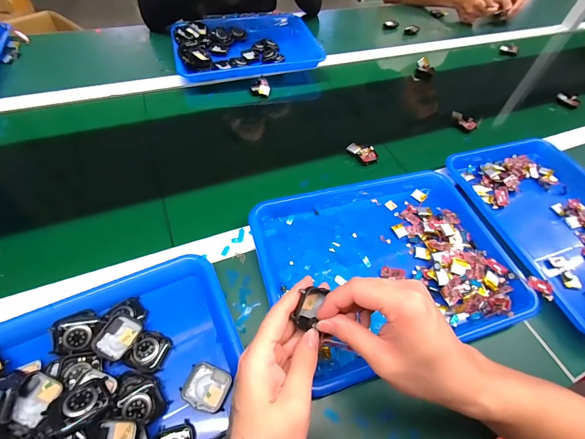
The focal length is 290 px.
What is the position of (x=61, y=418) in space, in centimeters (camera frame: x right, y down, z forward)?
(-19.6, 16.8, 25.9)

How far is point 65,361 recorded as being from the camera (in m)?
0.305

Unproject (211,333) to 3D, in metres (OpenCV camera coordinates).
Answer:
(-0.092, 0.131, 0.345)

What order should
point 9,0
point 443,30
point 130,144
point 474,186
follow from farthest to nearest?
point 9,0 > point 130,144 > point 443,30 > point 474,186

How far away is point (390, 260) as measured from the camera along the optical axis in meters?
0.409

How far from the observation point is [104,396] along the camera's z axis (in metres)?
0.281

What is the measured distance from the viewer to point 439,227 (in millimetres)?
423

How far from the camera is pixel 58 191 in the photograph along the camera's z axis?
873 mm

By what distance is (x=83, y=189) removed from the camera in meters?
0.922

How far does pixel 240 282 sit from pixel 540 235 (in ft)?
1.556

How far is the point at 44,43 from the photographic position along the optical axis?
68.3 cm

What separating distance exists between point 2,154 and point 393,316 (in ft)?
3.201

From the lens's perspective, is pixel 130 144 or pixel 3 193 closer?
pixel 3 193

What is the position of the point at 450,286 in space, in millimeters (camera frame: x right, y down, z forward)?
(205, 86, 373)

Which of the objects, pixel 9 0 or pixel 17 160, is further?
pixel 9 0

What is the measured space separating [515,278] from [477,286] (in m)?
0.055

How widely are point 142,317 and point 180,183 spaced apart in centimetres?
83.7

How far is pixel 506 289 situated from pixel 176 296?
0.420m

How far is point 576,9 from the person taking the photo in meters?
0.924

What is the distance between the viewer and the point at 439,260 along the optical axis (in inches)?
15.46

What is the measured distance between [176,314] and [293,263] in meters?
0.154

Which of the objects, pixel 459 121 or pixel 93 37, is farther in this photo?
pixel 93 37

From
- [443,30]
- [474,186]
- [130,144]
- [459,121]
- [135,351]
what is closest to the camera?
[135,351]
